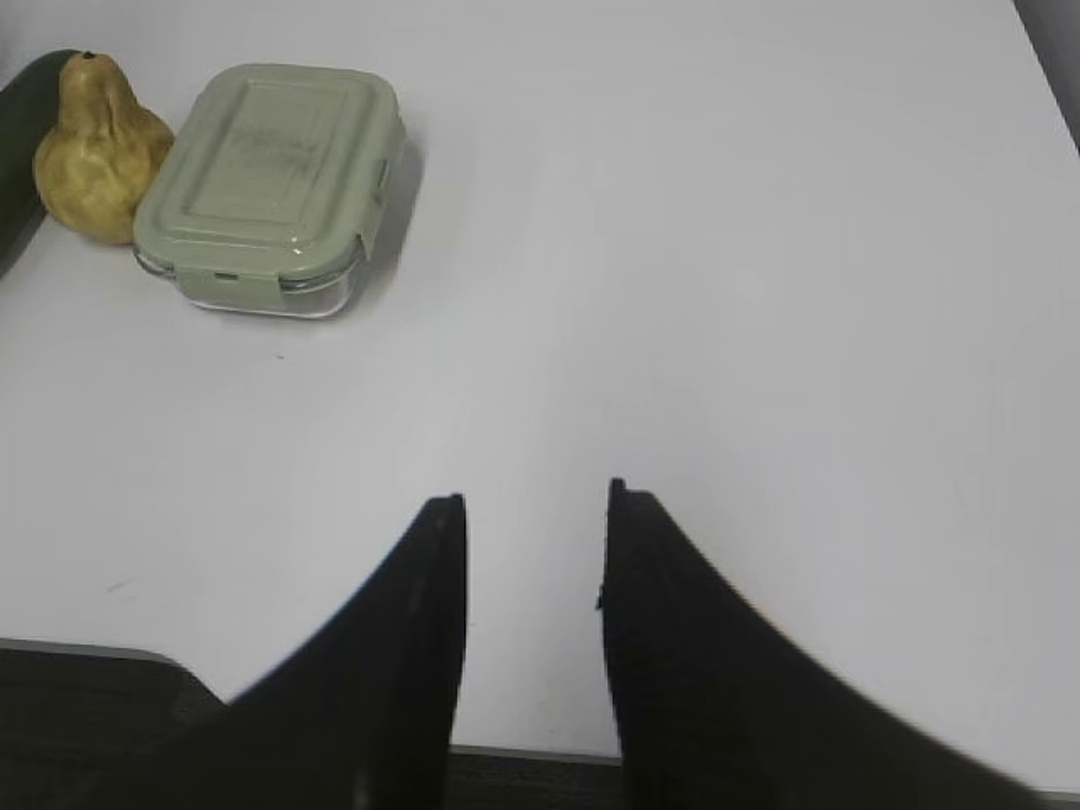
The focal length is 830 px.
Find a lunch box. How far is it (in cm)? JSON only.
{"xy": [270, 183], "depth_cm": 38.3}
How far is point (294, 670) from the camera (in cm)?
7.5
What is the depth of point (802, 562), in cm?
34.7
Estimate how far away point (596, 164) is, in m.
0.48
